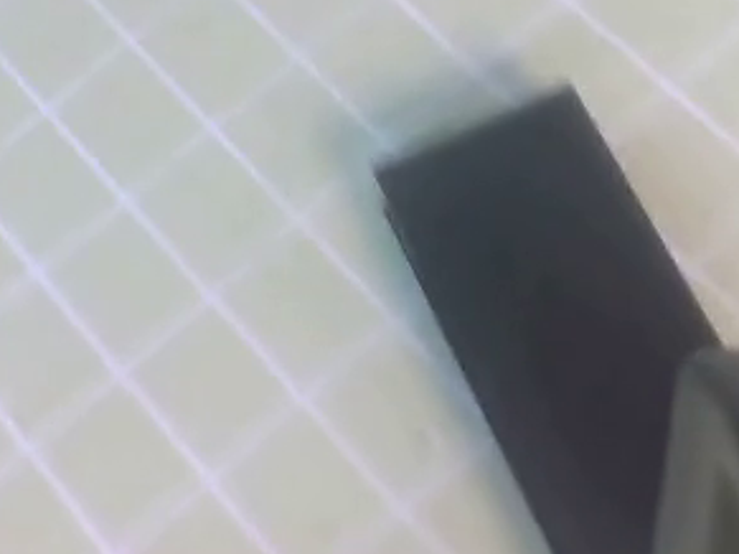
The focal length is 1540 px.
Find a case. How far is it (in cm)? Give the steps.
Position in the image: (529, 285)
Edge pixels: (483, 416), (698, 308)
Size in pixels = √((698 − 483)² + (416 − 308)²) = 241 px
Actual size ≈ 7.0 cm
Distance from the camera = focal length × actual size / size in pixels = 1540 × 7.0 / 241 = 44.7 cm
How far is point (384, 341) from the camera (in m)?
0.51
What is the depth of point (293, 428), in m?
0.51
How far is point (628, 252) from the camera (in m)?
0.46
